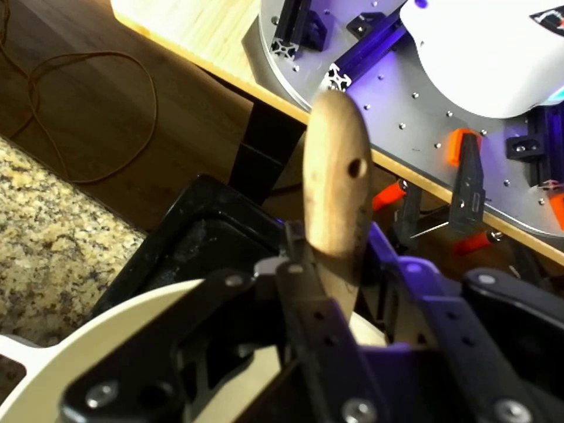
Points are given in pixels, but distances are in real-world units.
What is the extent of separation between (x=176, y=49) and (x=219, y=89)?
1.016 metres

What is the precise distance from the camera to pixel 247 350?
12.6 centimetres

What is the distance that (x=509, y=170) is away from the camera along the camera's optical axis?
449 mm

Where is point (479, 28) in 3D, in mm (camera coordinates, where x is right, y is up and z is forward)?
(165, 154, 374)

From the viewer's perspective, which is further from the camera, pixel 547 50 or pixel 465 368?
pixel 547 50

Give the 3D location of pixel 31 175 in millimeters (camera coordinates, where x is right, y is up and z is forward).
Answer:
(-228, 33, 380)

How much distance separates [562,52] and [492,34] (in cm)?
5.3

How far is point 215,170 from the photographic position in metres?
1.325

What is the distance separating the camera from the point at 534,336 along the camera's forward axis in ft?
0.380

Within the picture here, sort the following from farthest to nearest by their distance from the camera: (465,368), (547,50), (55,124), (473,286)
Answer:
1. (55,124)
2. (547,50)
3. (473,286)
4. (465,368)

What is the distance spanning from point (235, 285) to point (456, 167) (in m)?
0.373

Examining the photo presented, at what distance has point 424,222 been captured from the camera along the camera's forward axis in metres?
0.468

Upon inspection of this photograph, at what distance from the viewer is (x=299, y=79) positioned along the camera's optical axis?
423 mm

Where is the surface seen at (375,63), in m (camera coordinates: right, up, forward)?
(0.094, 0.149, 0.441)

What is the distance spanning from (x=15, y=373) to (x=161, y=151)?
1029mm

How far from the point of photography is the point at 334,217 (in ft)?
0.470

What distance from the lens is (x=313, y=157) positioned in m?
0.140

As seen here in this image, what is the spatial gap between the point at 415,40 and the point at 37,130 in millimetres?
1175

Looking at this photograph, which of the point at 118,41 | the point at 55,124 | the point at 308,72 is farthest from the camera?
the point at 118,41

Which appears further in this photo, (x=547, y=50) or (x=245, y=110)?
(x=245, y=110)

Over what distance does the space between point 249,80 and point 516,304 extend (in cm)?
35.3

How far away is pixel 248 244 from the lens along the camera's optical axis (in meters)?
0.353

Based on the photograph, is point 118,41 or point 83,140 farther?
point 118,41
